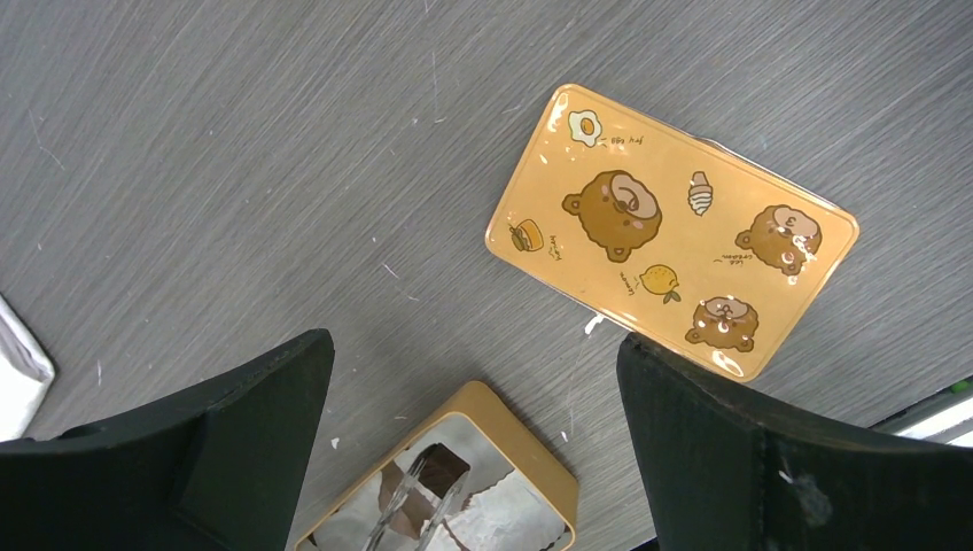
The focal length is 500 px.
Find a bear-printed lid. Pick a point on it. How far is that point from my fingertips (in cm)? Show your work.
Where the fingertips would meet: pixel (470, 342), depth ≈ 14.9 cm
Bear-printed lid: pixel (667, 232), depth ≈ 29.6 cm
Ahead = object depth - fingertip depth = 29.6 - 14.9 = 14.7 cm
Right of the fingertips ≈ 11.5 cm
Down from the fingertips ≈ -4.7 cm
Total distance = √(ahead² + right² + down²) = √(14.7² + 11.5² + (-4.7)²) = 19.2 cm
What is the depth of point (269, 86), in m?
0.354
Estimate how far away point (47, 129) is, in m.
0.412
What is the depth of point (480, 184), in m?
0.331
